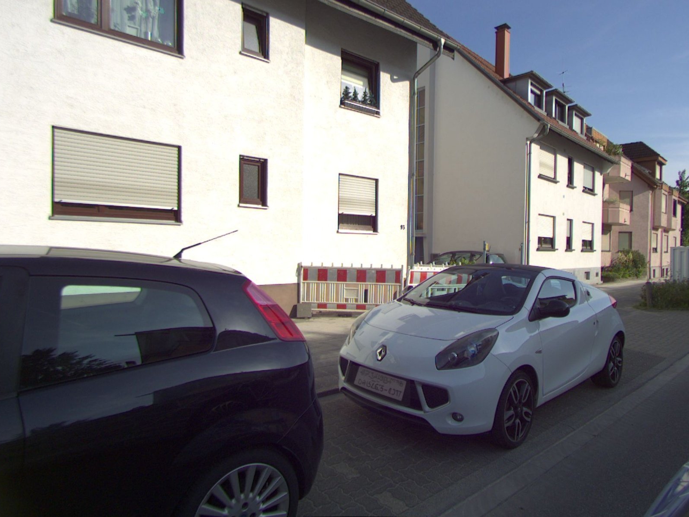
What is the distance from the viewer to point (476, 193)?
17031mm

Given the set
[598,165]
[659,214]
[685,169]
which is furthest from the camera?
[685,169]

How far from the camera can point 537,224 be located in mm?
15893

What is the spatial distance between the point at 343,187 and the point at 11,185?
237 inches

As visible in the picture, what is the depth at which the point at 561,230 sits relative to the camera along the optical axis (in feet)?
58.4

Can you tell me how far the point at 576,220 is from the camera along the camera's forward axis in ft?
62.3

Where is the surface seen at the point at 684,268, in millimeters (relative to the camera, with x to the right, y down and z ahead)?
(12391, 342, 15315)

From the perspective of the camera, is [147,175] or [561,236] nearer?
[147,175]

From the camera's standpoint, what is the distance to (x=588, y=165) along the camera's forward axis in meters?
20.3

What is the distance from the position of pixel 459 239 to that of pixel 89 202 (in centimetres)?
1402

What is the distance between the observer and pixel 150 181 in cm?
716

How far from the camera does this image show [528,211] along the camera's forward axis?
15.5 m

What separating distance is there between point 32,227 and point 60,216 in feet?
1.21

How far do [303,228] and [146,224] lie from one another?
3.15 meters

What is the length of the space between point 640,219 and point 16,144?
34124 millimetres

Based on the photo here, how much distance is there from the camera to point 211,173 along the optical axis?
25.4ft

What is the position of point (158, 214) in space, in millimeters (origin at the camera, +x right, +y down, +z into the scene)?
(-3135, -712, 7288)

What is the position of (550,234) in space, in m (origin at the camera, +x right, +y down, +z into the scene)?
(8.37, -0.92, 17.17)

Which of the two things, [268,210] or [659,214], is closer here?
[268,210]

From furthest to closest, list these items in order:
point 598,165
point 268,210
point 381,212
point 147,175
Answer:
point 598,165, point 381,212, point 268,210, point 147,175

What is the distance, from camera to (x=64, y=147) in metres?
6.43

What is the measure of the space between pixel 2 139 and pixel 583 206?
20818 mm
